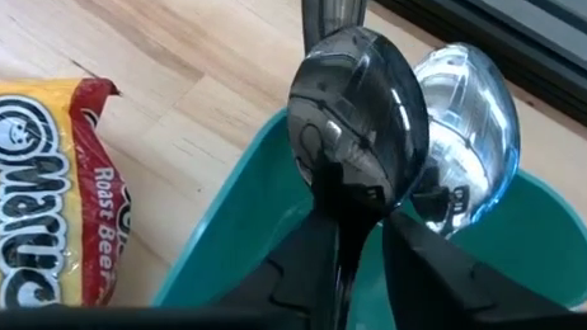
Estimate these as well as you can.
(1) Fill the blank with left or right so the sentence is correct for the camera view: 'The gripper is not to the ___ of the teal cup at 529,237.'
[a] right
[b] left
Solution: [a] right
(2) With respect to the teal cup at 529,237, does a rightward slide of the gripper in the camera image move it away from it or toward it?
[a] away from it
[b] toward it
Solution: [b] toward it
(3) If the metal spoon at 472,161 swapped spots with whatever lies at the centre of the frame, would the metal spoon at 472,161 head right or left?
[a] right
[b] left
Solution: [b] left
